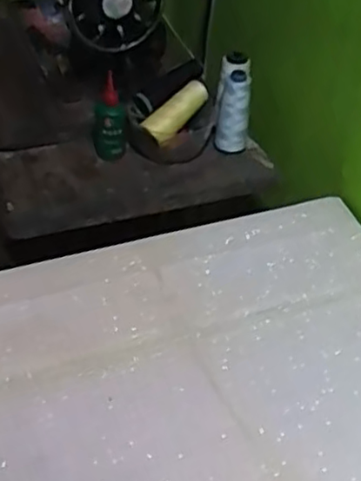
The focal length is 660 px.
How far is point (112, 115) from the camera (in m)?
0.894
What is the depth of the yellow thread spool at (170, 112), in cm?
93.0
